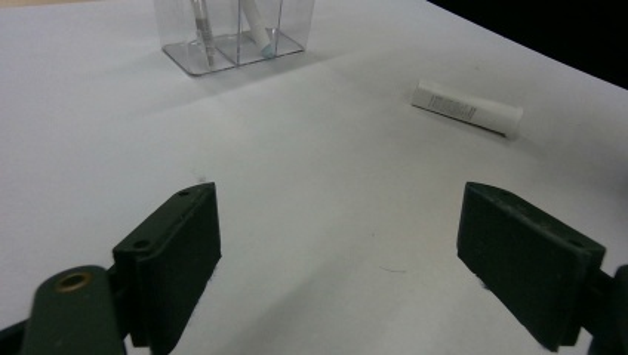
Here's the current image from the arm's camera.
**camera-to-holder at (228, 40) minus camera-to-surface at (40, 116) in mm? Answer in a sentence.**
Along the optical axis, the holder at (228, 40) is offset behind the surface at (40, 116) by 58 millimeters.

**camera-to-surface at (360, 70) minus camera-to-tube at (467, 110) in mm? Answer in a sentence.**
Along the optical axis, the surface at (360, 70) is offset behind the tube at (467, 110) by 47 millimeters.

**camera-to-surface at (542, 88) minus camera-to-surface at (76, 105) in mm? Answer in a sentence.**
Along the optical axis, the surface at (542, 88) is offset behind the surface at (76, 105) by 162 millimeters.

